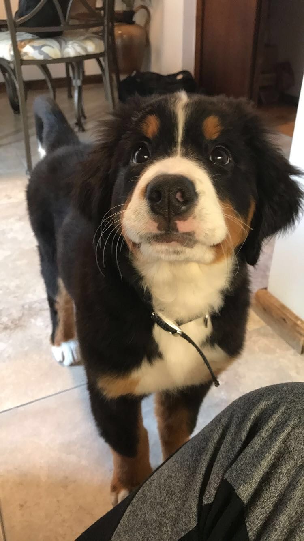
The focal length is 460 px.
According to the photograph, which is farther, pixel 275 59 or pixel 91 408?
pixel 275 59

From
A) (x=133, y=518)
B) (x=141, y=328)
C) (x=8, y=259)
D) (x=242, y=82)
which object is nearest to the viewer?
(x=133, y=518)

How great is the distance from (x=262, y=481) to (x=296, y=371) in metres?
1.06

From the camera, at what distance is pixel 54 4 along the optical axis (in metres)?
2.96

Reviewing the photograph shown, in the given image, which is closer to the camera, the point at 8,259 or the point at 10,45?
the point at 8,259

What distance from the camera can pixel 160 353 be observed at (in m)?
1.16

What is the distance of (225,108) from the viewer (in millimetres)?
1053

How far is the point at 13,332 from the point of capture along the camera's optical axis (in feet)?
6.25

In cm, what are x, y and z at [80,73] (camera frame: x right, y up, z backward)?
(-59, 162, -378)

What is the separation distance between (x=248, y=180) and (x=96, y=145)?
0.41m

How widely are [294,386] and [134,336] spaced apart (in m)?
0.42

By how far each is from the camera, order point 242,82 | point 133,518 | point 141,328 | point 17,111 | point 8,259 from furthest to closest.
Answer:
point 17,111 > point 242,82 > point 8,259 > point 141,328 > point 133,518

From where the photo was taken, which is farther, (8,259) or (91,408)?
(8,259)

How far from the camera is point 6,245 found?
2459mm

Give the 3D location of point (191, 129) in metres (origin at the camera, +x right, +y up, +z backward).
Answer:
(0.08, 0.30, -0.97)

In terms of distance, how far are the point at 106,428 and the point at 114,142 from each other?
79 cm

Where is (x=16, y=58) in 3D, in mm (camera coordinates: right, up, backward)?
(-879, 1377, -2982)

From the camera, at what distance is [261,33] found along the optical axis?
11.3 ft

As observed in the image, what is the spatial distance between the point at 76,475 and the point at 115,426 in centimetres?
26

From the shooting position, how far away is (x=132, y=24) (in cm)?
452

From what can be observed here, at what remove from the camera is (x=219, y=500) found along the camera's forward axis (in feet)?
2.50

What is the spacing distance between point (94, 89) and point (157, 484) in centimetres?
537

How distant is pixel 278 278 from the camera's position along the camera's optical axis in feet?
6.25
